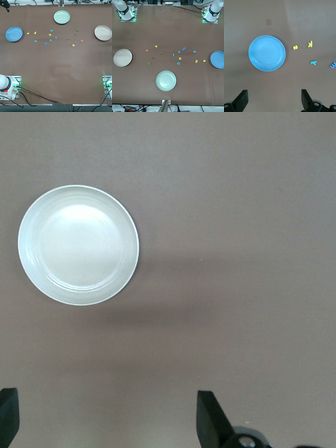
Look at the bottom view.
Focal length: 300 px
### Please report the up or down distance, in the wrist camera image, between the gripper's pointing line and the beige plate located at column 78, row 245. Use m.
0.087 m up

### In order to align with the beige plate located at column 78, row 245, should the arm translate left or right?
Left

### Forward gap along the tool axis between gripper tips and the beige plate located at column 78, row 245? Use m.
0.363 m

